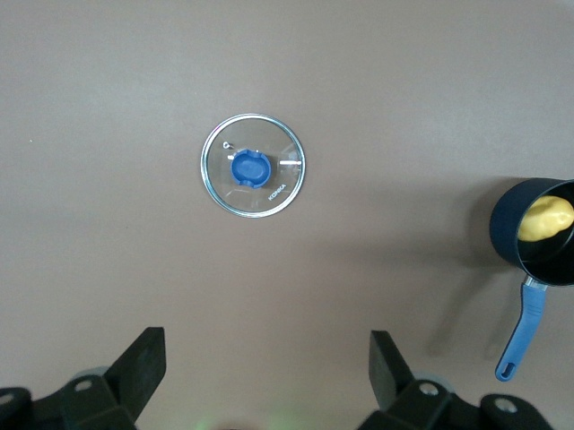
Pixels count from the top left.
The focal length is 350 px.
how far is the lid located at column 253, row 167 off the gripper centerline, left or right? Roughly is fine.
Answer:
left by 5 centimeters
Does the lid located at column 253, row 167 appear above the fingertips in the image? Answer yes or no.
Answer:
yes
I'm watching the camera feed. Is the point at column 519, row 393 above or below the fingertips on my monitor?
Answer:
below
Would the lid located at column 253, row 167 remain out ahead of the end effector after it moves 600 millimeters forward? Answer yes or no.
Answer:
no
